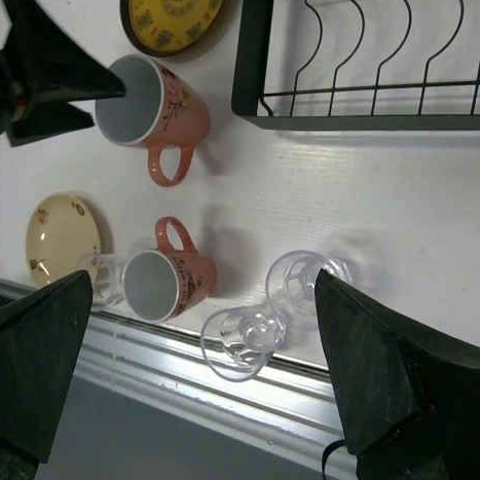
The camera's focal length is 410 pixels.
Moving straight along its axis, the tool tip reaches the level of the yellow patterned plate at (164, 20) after 40.0 cm.
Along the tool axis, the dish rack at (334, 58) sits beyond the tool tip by 26.8 cm.
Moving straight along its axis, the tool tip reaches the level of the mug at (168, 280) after 13.0 cm.
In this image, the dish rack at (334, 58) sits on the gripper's right.
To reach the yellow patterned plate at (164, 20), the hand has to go left.
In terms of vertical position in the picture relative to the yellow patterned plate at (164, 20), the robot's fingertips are further down.
